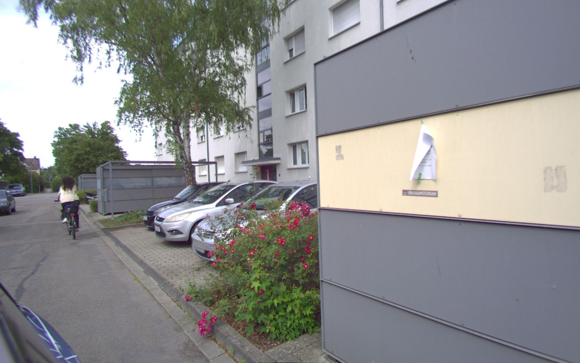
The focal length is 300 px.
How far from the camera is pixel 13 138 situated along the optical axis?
39.5 m

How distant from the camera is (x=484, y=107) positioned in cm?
140

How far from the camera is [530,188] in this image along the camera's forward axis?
131 cm

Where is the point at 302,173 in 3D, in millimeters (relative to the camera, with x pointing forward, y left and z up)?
(15256, -862, 360)

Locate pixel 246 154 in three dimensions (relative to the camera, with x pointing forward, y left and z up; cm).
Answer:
(1953, 250, 162)

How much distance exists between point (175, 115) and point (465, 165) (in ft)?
36.2

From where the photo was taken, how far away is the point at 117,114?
28.2ft

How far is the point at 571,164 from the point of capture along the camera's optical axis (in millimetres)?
1215

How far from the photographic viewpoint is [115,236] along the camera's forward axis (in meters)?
8.87

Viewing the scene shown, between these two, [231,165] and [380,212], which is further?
[231,165]

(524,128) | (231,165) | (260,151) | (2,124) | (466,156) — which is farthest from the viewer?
(2,124)

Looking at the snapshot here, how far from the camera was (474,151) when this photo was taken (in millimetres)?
1448

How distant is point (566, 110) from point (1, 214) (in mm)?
22494

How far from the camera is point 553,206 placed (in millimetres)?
1260

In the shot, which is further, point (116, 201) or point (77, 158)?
point (77, 158)

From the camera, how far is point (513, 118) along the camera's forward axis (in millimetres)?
1373

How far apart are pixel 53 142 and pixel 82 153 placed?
32.2m

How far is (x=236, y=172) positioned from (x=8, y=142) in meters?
37.8

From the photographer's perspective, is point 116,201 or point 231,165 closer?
point 116,201

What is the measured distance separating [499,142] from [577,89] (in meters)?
0.33

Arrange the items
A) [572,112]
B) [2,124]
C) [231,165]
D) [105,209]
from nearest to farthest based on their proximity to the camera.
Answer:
[572,112] → [105,209] → [231,165] → [2,124]

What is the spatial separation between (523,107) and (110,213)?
1605 centimetres

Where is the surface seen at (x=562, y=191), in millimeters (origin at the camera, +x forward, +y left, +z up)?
(1234, -1134, -43)
